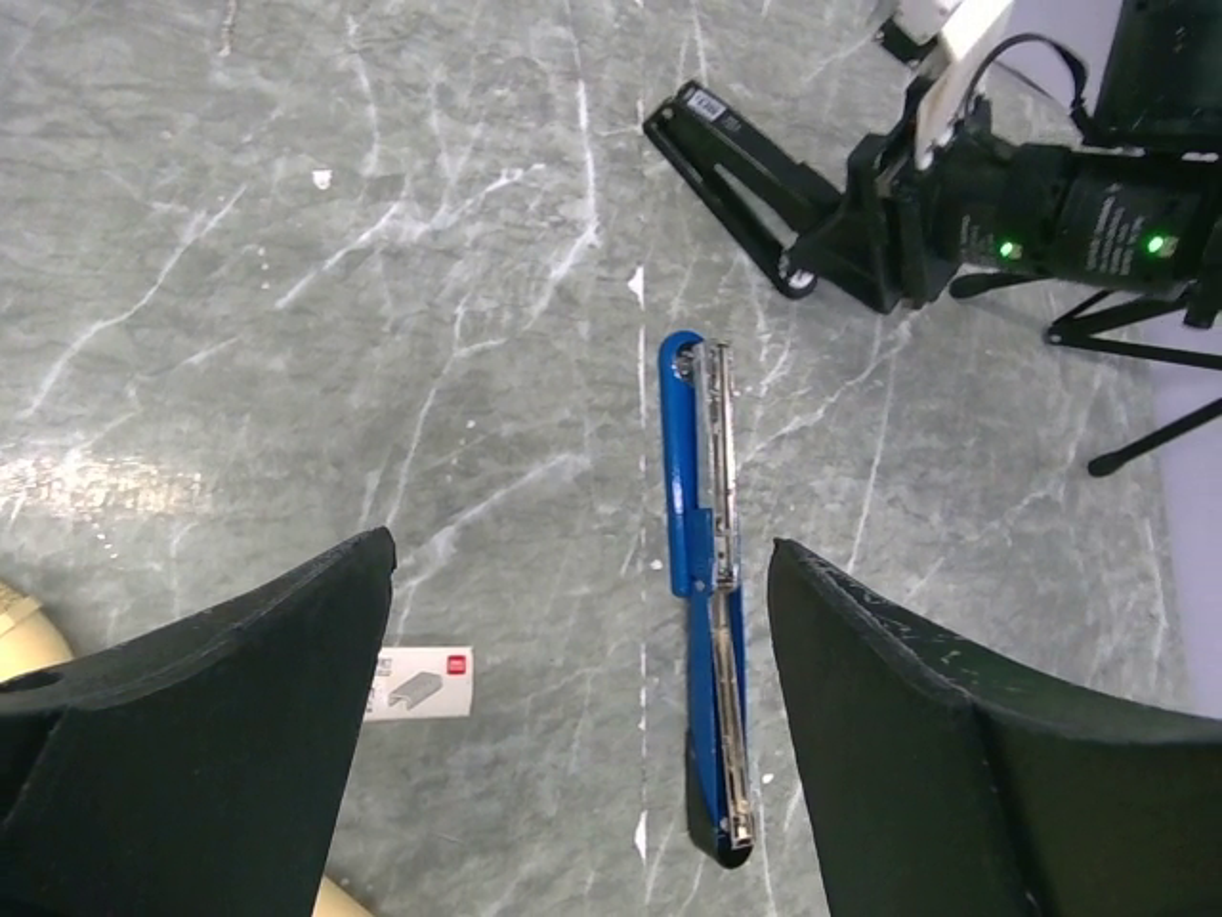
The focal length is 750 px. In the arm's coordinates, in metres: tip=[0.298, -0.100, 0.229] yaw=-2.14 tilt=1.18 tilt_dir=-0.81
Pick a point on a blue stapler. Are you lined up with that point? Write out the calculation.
Blue stapler: pixel (694, 363)
Where the gripper would land if it went straight down: (348, 594)
Gap right in the image ~ 0.174 m
Gap up in the image ~ 0.136 m
Image right, in the arm's axes = (cos(yaw), sin(yaw)) = (cos(-2.14), sin(-2.14)) = (-0.539, -0.842)
Image up, in the arm's axes = (-sin(yaw), cos(yaw)) = (0.842, -0.539)
Move = gap right * image right + gap up * image up = 0.174 * (-0.539, -0.842) + 0.136 * (0.842, -0.539) = (0.021, -0.220) m
Goal = tip + move = (0.298, -0.100) + (0.021, -0.220) = (0.319, -0.320) m
Length of the move = sqrt(0.021**2 + (-0.220)**2) = 0.221 m
Lined up (within 0.02 m)? 0.221 >= 0.02, so no
